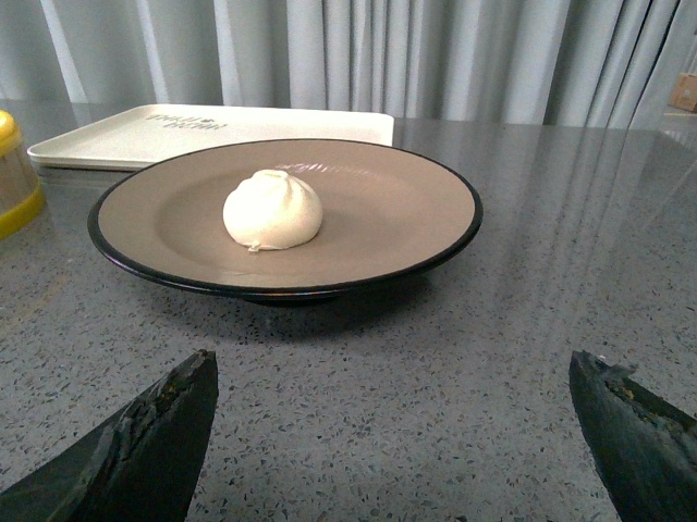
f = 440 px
depth of pixel (150, 138)
In millimeters, please. Number only. -> 553
depth check: pixel (65, 387) vs pixel (84, 495), which is farther -> pixel (65, 387)
Say the depth of pixel (221, 214). In millimeters, please. Number only. -> 286
i need the depth for pixel (460, 103)
In millimeters, please. Number only. -> 663
Pixel (106, 504) is how far from the camera? In millimeters, please. Number only. -> 63
What's the depth to pixel (17, 256)? In millimeters, please. Number only. -> 286
